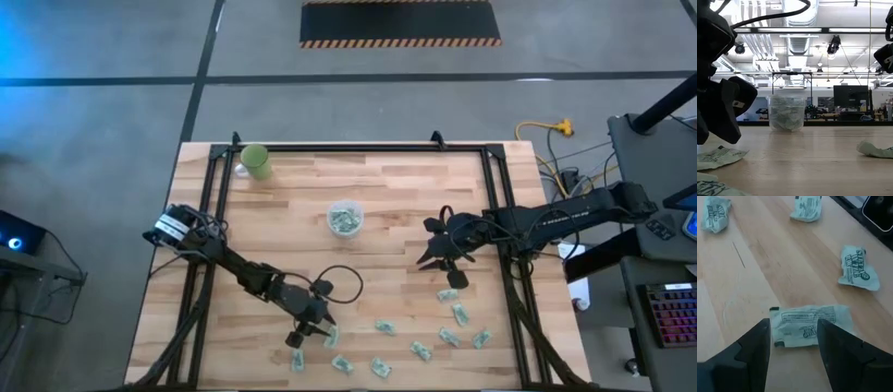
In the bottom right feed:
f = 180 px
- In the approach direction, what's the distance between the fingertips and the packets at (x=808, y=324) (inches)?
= 0.4
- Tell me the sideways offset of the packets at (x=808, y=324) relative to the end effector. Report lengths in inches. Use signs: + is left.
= -0.4
